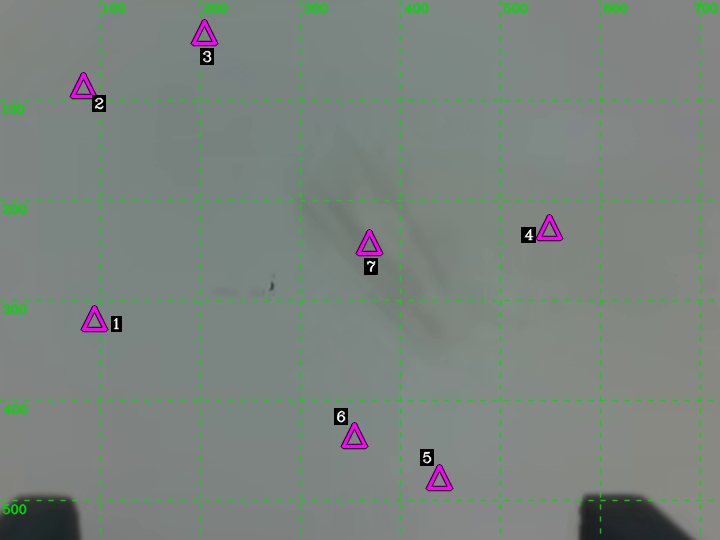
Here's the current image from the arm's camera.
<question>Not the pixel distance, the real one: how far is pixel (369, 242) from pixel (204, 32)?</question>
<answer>around 0.097 metres</answer>
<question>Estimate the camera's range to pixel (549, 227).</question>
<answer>around 0.329 metres</answer>
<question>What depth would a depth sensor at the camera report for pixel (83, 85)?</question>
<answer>around 0.336 metres</answer>
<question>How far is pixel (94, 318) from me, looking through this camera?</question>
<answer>around 0.300 metres</answer>
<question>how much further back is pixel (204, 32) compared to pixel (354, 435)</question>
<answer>around 0.057 metres</answer>
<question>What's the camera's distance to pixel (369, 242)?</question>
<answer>around 0.320 metres</answer>
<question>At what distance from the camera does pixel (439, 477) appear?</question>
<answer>around 0.291 metres</answer>
